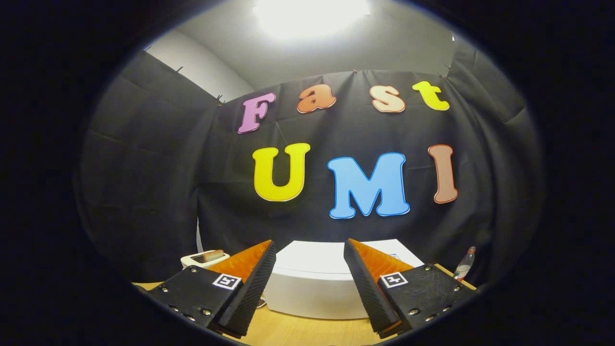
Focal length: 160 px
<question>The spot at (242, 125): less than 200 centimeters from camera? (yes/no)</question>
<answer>Yes</answer>
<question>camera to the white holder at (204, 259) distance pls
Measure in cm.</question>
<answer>About 40.1 centimeters</answer>
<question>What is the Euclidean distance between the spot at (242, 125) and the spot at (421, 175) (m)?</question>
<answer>About 1.015 meters</answer>
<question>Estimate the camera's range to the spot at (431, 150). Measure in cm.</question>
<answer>About 53.8 centimeters</answer>
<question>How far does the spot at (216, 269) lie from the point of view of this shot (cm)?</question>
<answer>About 8.0 centimeters</answer>
